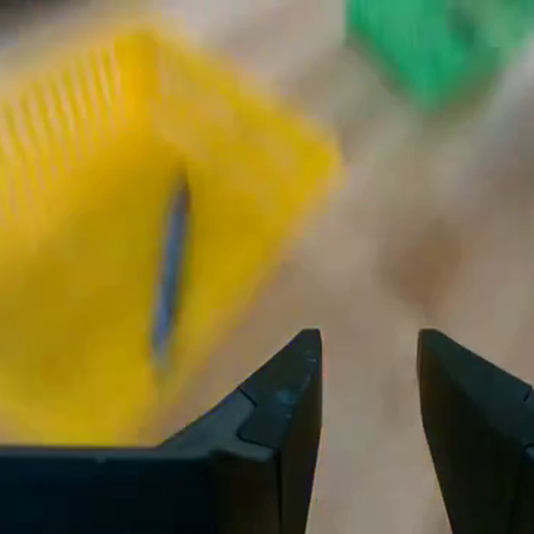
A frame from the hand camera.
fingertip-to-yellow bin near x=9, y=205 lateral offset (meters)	left: 0.14
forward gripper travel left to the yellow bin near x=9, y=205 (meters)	0.09
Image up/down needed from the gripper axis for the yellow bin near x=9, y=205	up
